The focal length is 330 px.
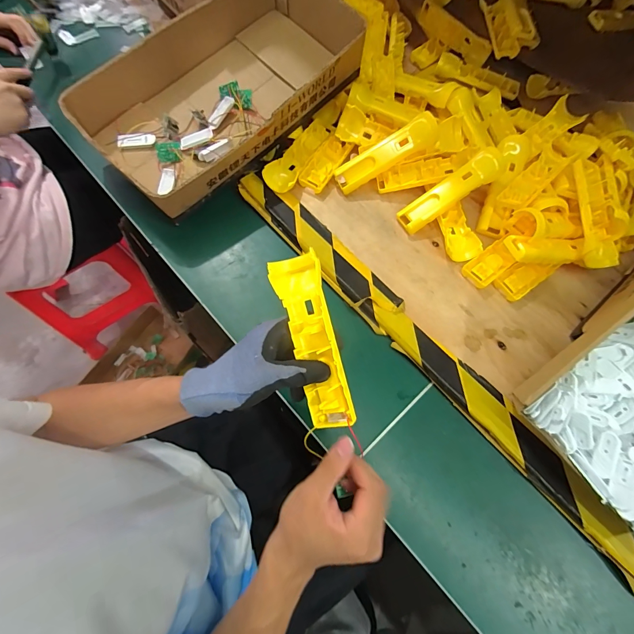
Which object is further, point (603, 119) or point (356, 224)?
point (603, 119)

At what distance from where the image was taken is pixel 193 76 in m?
0.559

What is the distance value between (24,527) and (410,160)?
598 millimetres

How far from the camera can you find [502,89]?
627 mm

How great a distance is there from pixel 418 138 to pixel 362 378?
0.370 meters

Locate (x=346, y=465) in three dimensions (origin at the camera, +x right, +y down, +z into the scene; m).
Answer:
(0.025, 0.126, 0.278)

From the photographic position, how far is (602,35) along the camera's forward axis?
66.6 centimetres

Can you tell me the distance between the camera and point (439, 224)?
1.627 feet

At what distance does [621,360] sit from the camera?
0.363 m

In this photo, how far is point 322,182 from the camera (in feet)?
1.725

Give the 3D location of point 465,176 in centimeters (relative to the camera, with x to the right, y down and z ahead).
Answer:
(21.9, -20.7, 48.5)

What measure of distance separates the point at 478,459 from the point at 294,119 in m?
0.547

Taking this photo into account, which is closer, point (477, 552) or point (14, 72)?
point (477, 552)

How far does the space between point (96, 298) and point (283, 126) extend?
111.5 cm

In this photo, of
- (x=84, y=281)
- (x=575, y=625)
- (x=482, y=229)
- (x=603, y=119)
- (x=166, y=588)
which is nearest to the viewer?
(x=166, y=588)

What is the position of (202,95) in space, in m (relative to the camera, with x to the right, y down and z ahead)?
(-0.192, -0.372, 0.549)

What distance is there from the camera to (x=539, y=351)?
44.3cm

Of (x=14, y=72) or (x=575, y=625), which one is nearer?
(x=575, y=625)

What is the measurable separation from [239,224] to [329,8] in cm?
38.1

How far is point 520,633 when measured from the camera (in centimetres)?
34.0

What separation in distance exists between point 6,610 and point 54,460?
0.115 m

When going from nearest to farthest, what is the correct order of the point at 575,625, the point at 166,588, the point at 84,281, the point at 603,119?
1. the point at 166,588
2. the point at 575,625
3. the point at 603,119
4. the point at 84,281

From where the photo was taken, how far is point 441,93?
0.543 metres
